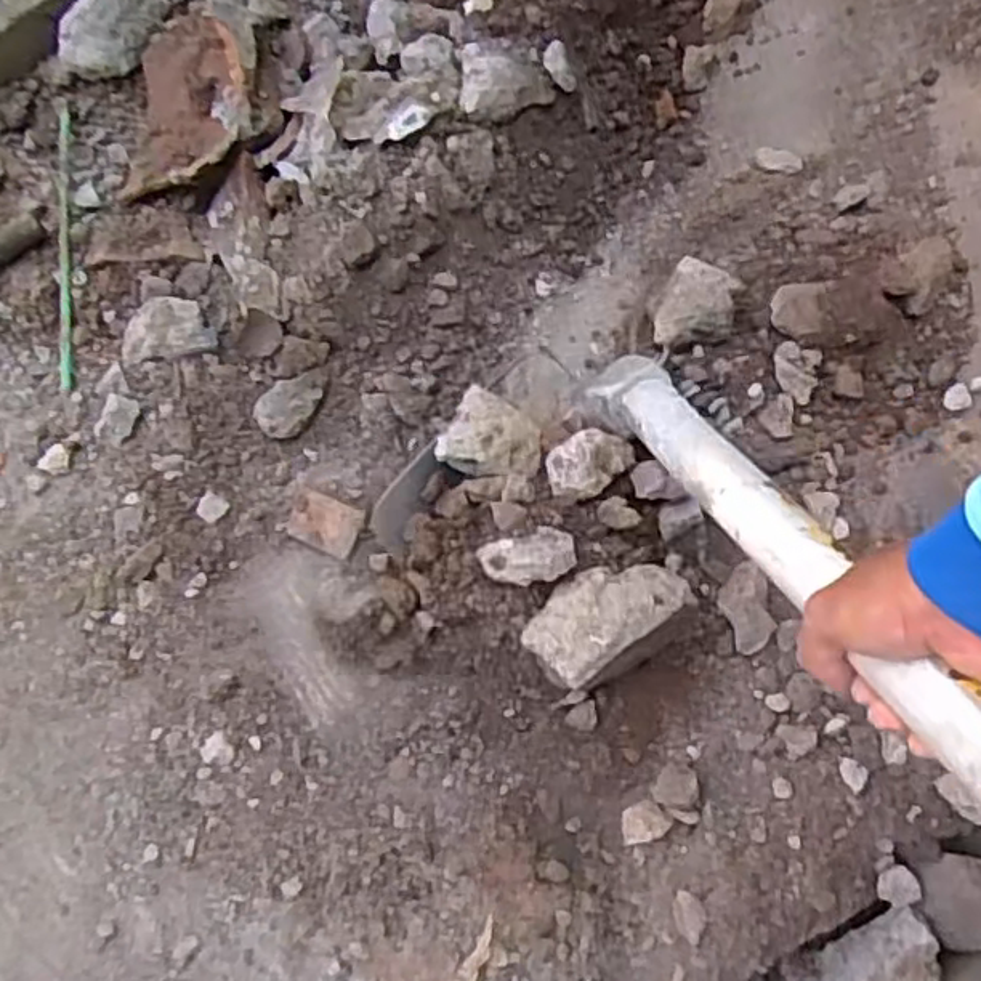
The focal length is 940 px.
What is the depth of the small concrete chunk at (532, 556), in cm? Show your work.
Endpoints: (483, 572), (575, 545)
Physical size ≈ 7.2 cm
Size in the image = √((575 − 483)² + (572 − 545)²) = 96 px
Depth = focal length × physical size / size in the image = 940 × 7.2 / 96 = 70.5 cm
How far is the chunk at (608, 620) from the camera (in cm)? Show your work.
Endpoints: (543, 672), (683, 578)
Physical size ≈ 12.5 cm
Size in the image = √((683 − 543)² + (672 − 578)²) = 169 px
Depth = focal length × physical size / size in the image = 940 × 12.5 / 169 = 69.5 cm
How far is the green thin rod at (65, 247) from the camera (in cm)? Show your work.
Endpoints: (63, 102), (67, 392)
Physical size ≈ 27.3 cm
Size in the image = √((67 − 63)² + (392 − 102)²) = 290 px
Depth = focal length × physical size / size in the image = 940 × 27.3 / 290 = 88.5 cm
